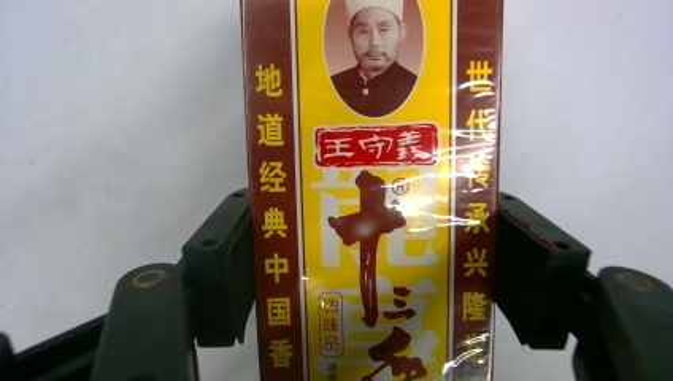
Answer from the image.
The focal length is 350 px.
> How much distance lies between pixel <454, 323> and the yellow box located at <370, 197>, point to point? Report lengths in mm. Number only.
35
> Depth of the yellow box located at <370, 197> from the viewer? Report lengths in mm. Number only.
72
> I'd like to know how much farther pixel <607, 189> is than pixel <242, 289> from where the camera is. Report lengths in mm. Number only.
50
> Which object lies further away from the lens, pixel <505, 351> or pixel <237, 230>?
pixel <505, 351>
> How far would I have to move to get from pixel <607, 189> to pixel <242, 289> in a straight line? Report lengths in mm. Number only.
128
